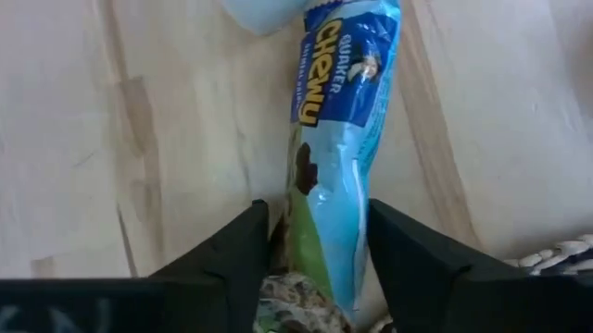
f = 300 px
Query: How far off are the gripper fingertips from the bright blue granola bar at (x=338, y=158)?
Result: around 1.4 in
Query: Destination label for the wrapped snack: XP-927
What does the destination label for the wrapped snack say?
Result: The destination label says XP-927.
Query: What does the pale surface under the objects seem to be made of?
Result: Wood
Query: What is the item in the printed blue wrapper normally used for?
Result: Eating as a snack
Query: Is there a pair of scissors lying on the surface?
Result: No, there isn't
